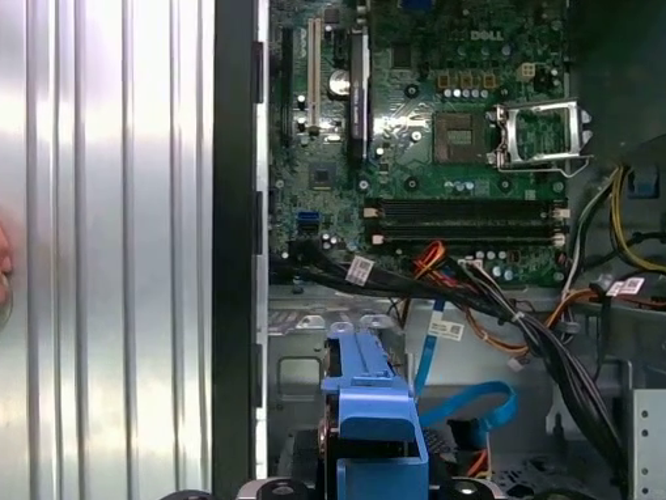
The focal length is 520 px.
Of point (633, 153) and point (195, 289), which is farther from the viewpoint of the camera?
point (195, 289)

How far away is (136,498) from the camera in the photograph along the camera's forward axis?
42.3cm

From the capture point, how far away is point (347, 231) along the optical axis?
41.3 centimetres

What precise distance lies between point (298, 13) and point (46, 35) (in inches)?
8.37

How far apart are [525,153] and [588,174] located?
0.059 metres

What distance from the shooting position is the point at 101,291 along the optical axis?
1.401 feet

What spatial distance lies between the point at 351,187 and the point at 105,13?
0.254 m

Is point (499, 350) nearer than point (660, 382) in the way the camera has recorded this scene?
No

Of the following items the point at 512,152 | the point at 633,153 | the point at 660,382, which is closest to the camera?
the point at 660,382

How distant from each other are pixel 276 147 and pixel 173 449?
261 mm

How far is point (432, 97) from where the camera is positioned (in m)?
0.418

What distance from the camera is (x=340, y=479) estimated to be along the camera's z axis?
115 mm

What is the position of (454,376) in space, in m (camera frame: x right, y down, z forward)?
(0.101, 0.104, 0.428)

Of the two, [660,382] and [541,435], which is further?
[541,435]

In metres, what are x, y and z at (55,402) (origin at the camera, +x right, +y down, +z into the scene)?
(-0.229, 0.126, 0.424)

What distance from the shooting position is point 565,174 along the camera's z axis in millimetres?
400

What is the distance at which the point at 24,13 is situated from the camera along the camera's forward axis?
0.431m

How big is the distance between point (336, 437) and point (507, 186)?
0.339m

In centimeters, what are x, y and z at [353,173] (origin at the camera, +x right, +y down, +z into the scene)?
(1.7, -6.1, 41.5)

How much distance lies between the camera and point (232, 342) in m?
0.253

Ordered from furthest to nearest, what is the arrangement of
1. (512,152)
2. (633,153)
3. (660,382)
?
(512,152), (633,153), (660,382)

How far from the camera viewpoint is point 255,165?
0.859 feet

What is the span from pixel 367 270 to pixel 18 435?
0.325 m
